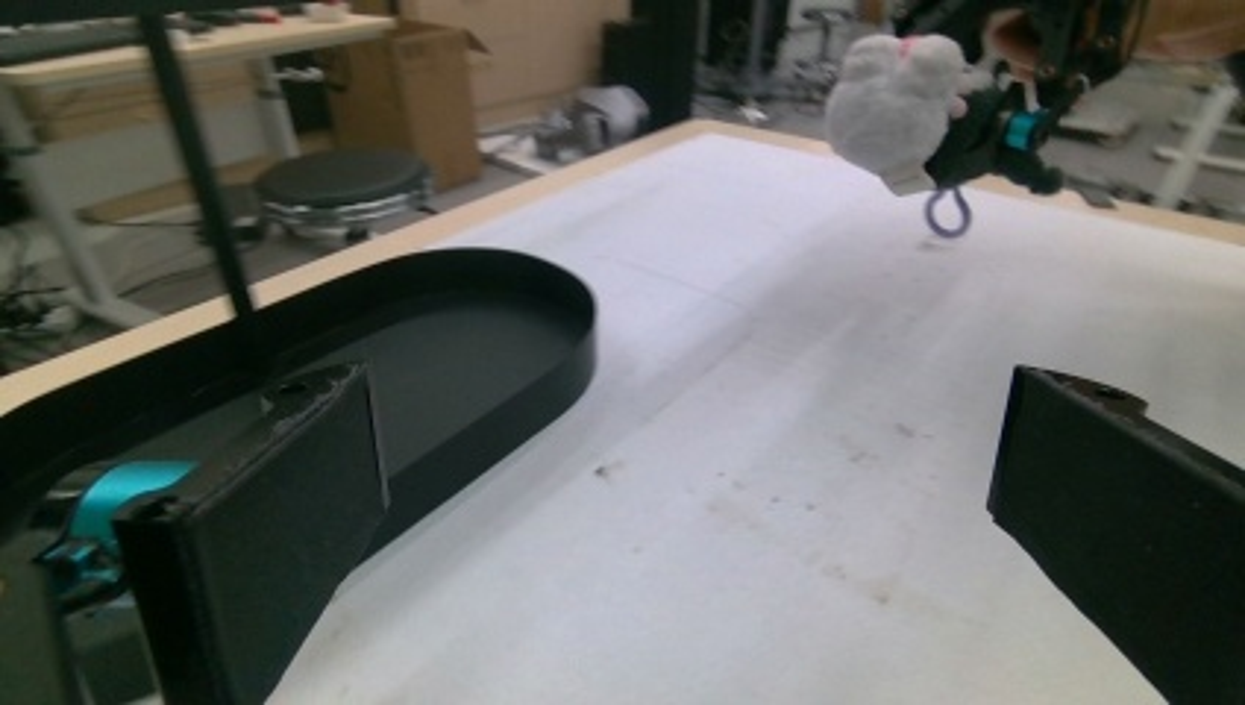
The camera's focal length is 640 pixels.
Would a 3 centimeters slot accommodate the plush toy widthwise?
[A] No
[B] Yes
A
